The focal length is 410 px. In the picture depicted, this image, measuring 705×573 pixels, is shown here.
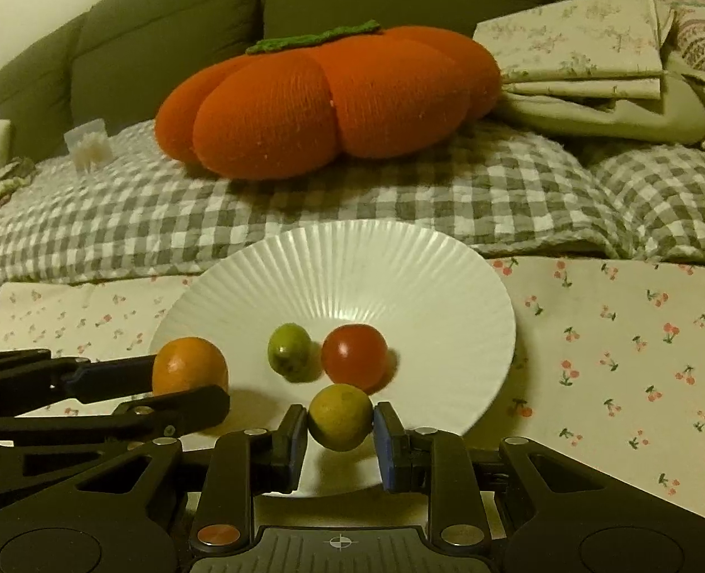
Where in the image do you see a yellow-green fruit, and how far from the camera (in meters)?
(339, 416), 0.124 meters

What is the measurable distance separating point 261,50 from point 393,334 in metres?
0.324

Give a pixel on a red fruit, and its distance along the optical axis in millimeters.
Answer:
(354,355), 215 millimeters

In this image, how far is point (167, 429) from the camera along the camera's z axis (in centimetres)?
14.0

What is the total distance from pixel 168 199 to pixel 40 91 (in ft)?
3.127

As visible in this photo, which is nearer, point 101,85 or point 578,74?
point 578,74

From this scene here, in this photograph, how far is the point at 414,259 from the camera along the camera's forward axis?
272 millimetres

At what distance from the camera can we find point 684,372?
190mm

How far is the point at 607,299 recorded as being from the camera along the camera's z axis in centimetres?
24.5

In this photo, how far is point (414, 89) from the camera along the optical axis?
0.292 meters

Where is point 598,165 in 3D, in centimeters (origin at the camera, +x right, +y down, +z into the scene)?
(28.3, -14.4, 40.6)

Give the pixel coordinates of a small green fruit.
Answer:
(288, 348)

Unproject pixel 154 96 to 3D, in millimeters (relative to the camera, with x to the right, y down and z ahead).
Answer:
(-435, -432, 786)

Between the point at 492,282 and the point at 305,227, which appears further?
the point at 305,227

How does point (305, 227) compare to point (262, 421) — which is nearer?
point (262, 421)

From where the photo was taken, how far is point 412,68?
0.293 metres

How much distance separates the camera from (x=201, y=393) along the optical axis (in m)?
0.164

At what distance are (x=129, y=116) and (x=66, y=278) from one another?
61.5cm

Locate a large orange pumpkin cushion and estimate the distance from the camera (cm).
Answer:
[324,106], 29.5 cm

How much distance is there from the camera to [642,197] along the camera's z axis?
1.021 feet

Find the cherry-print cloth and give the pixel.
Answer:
[647, 363]

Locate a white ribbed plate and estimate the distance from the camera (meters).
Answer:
[353, 268], 0.291 meters

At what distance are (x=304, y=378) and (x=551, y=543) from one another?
201mm
